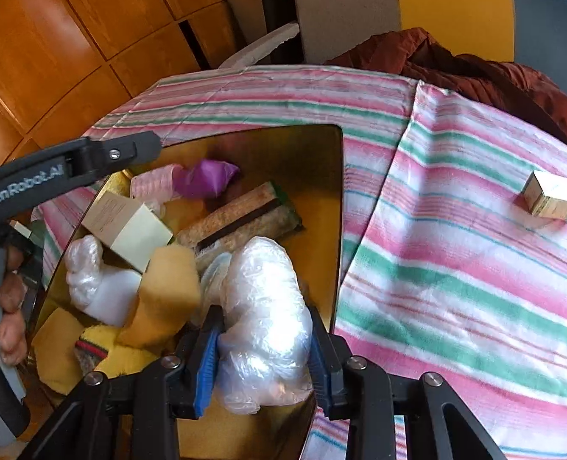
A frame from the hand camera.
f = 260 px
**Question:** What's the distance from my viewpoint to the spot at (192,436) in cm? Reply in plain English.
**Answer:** Along the camera's viewing axis, the spot at (192,436) is 9.8 cm out.

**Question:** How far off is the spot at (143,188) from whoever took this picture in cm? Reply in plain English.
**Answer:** The range from the camera to the spot at (143,188) is 25.9 cm.

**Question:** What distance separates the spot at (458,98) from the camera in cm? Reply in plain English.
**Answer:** The depth of the spot at (458,98) is 27.7 cm.

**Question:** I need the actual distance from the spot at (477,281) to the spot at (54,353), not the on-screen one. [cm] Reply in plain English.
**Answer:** The estimated distance from the spot at (54,353) to the spot at (477,281) is 34.0 cm.

